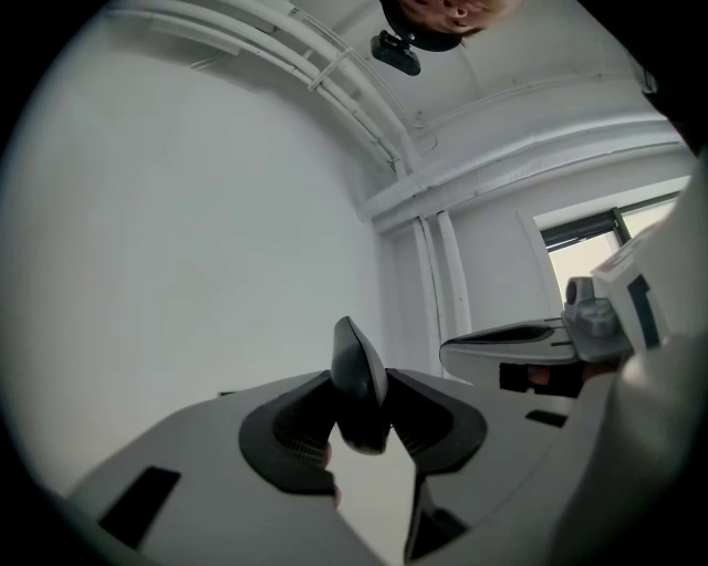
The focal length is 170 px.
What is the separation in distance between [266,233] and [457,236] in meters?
1.288

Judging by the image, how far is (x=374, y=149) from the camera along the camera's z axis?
4.941 ft

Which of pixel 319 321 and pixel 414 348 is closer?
pixel 319 321

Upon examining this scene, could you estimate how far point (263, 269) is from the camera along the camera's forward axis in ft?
2.009

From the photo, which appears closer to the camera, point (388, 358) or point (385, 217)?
point (388, 358)

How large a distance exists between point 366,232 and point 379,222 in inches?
6.89

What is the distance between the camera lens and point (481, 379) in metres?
0.089

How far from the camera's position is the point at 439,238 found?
1124mm

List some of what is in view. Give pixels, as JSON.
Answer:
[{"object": "dark computer mouse", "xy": [357, 364]}]

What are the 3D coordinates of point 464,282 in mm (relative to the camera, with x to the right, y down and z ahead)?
(667, -20, 933)

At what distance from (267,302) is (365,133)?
4.998ft

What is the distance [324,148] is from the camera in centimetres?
107.6

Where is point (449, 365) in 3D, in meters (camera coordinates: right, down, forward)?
(0.077, 0.066, 0.120)

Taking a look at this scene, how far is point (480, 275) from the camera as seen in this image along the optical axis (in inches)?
39.63

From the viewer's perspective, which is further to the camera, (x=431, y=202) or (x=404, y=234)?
(x=404, y=234)

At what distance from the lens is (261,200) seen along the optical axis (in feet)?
2.125

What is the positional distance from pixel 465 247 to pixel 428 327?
670mm

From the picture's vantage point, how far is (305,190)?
2.813 feet
